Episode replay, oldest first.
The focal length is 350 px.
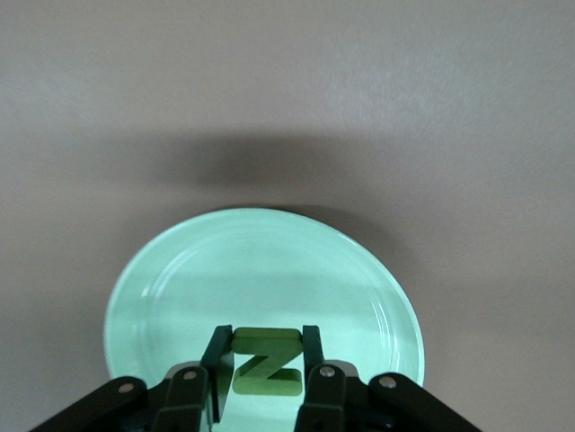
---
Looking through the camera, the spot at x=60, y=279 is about 24 centimetres away.
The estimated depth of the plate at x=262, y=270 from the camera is 22 centimetres.
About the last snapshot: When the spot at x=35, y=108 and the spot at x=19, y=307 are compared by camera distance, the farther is the spot at x=19, y=307.
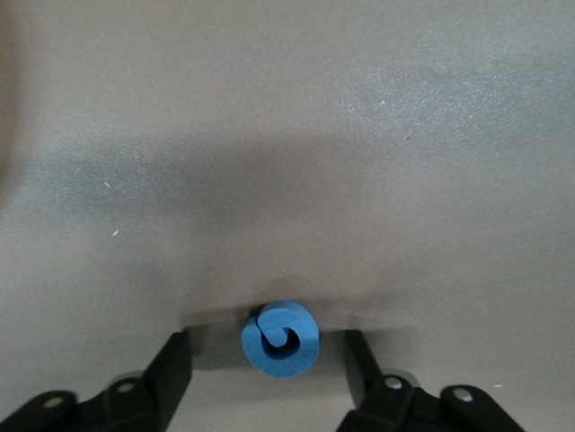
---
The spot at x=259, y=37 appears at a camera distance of 13 centimetres.
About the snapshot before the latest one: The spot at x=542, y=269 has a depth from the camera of 21 centimetres.
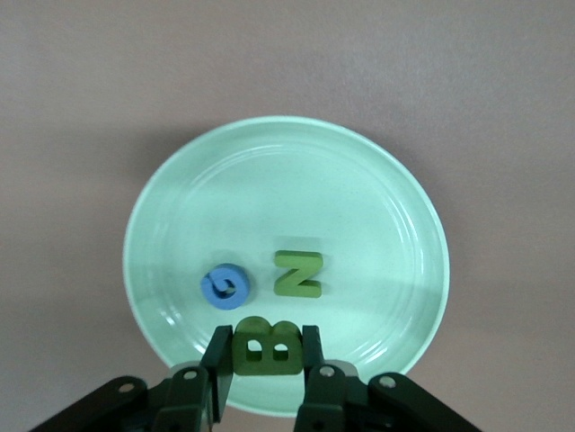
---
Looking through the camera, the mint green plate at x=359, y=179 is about 21 centimetres away.
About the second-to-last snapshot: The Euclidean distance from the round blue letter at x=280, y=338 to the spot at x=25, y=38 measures 15 centimetres.
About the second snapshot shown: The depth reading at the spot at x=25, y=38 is 13 centimetres.
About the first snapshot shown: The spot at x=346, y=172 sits 20 centimetres from the camera.
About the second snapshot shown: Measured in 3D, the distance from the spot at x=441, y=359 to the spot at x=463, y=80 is 11 centimetres.
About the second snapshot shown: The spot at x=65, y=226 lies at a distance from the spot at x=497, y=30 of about 18 centimetres.
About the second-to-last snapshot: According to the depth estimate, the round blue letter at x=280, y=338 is 14 centimetres from the camera.
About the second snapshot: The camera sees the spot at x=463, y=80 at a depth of 13 centimetres.
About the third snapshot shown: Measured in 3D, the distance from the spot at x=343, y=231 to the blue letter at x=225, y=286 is 9 centimetres.
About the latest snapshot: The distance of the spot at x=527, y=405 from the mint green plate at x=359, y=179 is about 21 centimetres.
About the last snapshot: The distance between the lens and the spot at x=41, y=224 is 24 centimetres.
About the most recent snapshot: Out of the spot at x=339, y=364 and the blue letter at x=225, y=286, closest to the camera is the spot at x=339, y=364.
